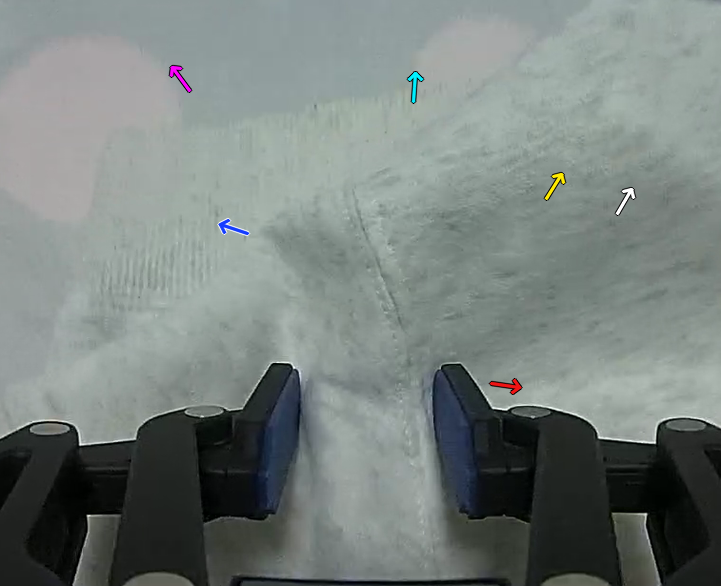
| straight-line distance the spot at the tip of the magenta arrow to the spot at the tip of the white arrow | 150 mm |
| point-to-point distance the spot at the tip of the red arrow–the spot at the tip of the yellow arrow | 47 mm |
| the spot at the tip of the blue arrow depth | 198 mm |
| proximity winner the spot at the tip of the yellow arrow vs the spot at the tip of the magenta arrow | The spot at the tip of the yellow arrow |
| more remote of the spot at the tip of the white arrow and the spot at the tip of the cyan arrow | The spot at the tip of the cyan arrow |
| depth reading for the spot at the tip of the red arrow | 152 mm |
